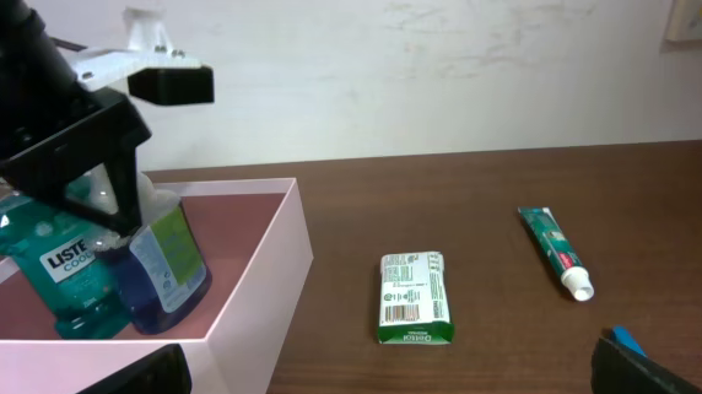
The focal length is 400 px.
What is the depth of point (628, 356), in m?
0.08
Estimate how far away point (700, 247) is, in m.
0.38
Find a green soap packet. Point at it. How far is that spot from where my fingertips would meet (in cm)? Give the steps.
Where the fingertips would meet: at (378, 365), depth ~ 9.5 cm
Green soap packet: at (414, 323), depth ~ 29.1 cm
Forward = object depth - fingertip depth = 29.1 - 9.5 = 19.6 cm
Right of the fingertips ~ 2.6 cm
Down from the fingertips ~ 4.1 cm
Straight-line distance = sqrt(forward**2 + right**2 + down**2) = sqrt(19.6**2 + 2.6**2 + 4.1**2) = 20.2 cm
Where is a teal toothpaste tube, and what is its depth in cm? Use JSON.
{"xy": [536, 215], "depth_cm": 42.0}
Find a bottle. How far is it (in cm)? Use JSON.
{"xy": [152, 258], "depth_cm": 31.3}
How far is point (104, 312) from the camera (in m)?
0.33
